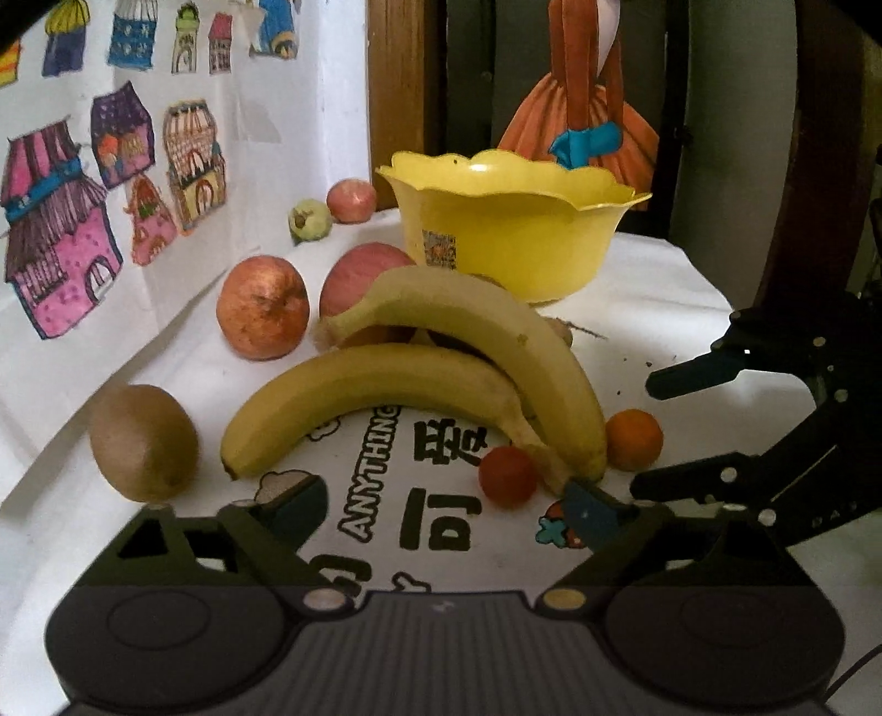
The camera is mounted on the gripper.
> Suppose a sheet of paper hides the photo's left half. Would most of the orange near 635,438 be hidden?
no
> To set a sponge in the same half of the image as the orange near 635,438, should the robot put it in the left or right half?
right
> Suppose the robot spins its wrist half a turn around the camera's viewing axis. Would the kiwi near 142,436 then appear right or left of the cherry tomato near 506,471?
right
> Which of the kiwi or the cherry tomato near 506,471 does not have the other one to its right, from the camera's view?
the cherry tomato
